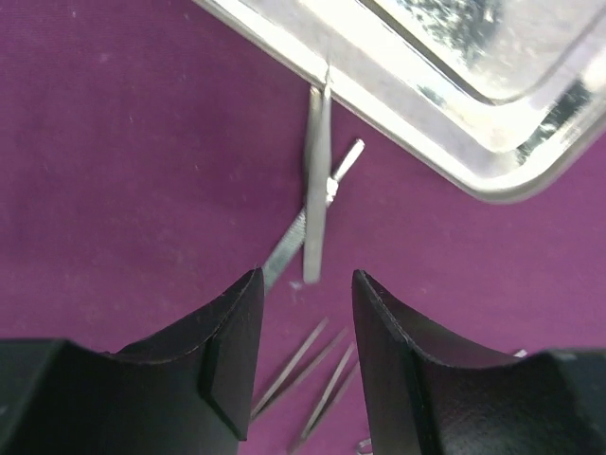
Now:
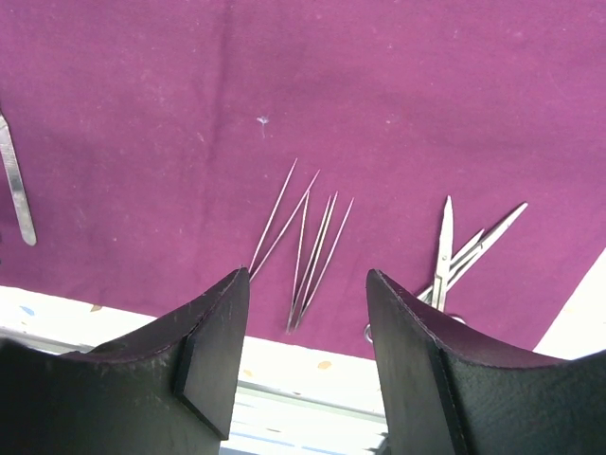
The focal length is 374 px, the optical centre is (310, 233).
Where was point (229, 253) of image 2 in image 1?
hidden
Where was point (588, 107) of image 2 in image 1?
[591, 281]
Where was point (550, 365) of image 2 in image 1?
on the gripper
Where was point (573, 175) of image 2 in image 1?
[565, 329]
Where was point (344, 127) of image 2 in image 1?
hidden
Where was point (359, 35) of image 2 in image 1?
[415, 218]
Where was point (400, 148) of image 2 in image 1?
[428, 310]
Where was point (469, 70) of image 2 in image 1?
[507, 252]
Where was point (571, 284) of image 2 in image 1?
hidden
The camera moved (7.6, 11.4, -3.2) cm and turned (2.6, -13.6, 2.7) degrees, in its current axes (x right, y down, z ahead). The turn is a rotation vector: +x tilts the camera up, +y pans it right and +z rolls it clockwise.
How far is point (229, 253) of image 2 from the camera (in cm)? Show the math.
Same point in image 1: hidden, so can't triangulate
Depth ≈ 29.5 cm
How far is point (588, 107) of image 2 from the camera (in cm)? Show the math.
Same point in image 1: (591, 281)
Lens distortion: small
Corrected for the turn = (591, 281) rotated by (-2.6, 13.6, -2.7) degrees = (770, 294)
Shift in y = 294 − 107 = 187 px
Pixels from centre = 294 − 233 = 61 px
Depth = (focal length × move down − pixels from centre × move ahead) / shift = (374 × 11.4 − 61 × (-3.2)) / 187 = (4263.6 − (-195.2)) / 187 = 4458.8 / 187 = 23.8 cm
